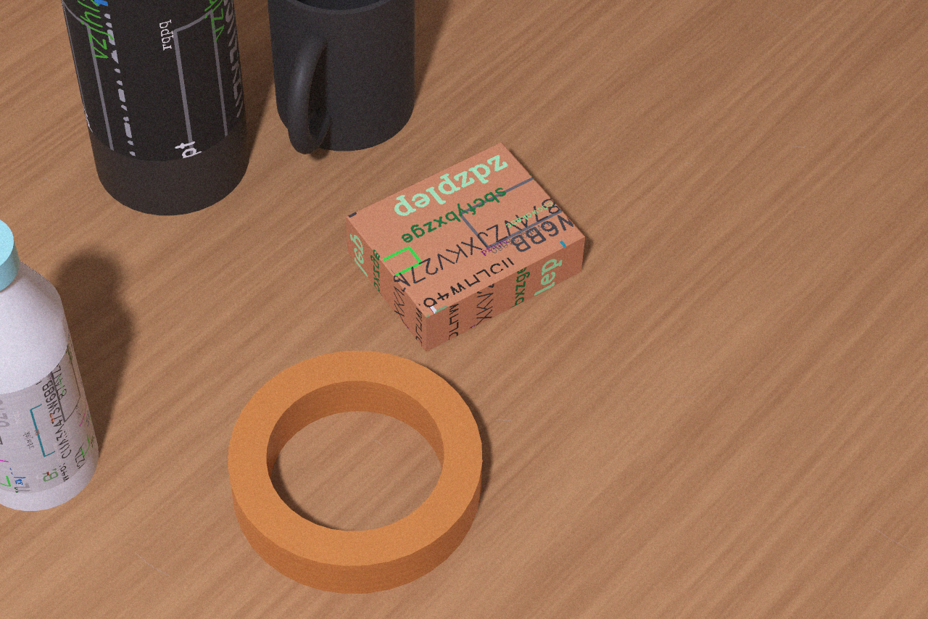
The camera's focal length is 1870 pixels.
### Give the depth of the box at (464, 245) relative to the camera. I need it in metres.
approximately 0.864m

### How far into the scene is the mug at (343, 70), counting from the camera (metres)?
approximately 0.889m

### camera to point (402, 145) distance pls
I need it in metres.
approximately 0.938m

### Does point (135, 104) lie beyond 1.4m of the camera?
no

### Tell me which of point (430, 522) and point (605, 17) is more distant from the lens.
point (605, 17)

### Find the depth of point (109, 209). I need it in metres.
approximately 0.909m

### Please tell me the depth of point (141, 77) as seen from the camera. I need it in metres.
approximately 0.831m

